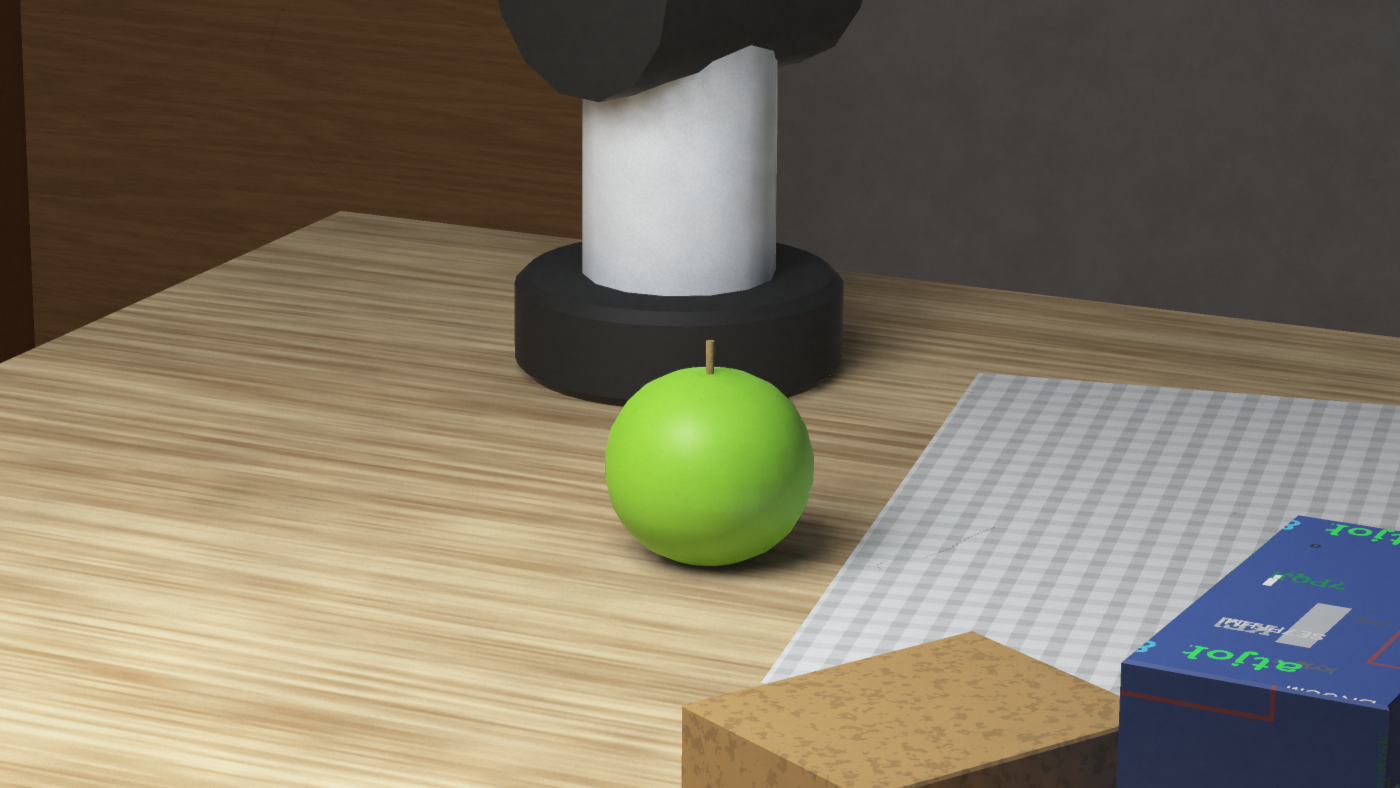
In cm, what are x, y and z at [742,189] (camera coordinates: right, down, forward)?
(1.5, -7.1, 137.8)

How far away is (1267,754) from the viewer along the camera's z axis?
3.024 feet

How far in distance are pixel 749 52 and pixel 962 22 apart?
2.217 meters

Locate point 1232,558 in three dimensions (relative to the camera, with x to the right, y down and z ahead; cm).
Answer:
(16.3, 5.0, 122.4)

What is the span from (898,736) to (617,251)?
16.58 inches

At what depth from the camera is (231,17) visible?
2484mm

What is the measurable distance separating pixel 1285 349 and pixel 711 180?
0.755ft

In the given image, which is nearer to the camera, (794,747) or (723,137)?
(794,747)

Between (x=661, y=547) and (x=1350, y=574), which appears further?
(x=661, y=547)

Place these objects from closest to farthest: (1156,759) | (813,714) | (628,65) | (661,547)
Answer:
(1156,759), (813,714), (661,547), (628,65)

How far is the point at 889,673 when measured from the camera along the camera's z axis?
3.398 ft

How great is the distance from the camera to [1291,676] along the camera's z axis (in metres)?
0.923

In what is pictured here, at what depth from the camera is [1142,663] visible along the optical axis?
3.056 ft

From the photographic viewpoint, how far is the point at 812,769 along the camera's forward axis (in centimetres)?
97.3

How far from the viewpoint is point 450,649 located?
3.751 feet

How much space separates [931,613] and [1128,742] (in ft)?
0.787

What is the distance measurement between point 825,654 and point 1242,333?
38.0 cm

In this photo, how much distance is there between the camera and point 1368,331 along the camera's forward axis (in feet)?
11.857

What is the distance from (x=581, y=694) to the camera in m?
1.109

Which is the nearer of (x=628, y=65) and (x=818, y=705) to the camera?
(x=818, y=705)

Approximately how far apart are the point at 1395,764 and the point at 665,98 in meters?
0.513

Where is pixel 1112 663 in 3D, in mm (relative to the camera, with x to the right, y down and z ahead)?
(117, 77, 1135)

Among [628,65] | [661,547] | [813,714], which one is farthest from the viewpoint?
[628,65]
